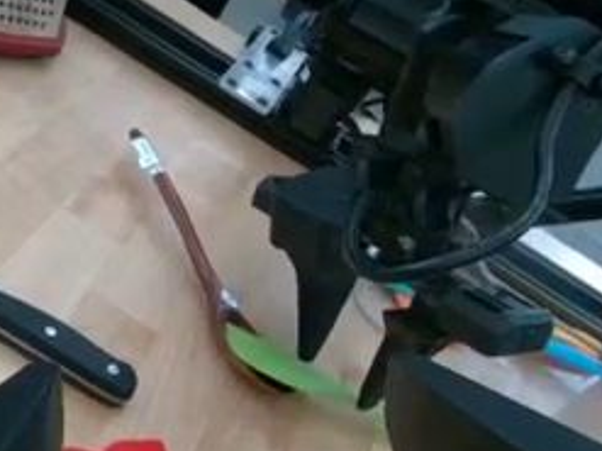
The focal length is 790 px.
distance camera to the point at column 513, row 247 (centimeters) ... 75.1
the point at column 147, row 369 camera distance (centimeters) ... 41.5
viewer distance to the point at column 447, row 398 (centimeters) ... 9.3
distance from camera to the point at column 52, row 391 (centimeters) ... 9.4
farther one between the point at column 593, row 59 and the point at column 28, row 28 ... point at column 28, row 28
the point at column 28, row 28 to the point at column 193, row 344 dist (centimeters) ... 27.3
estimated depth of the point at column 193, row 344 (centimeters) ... 44.8
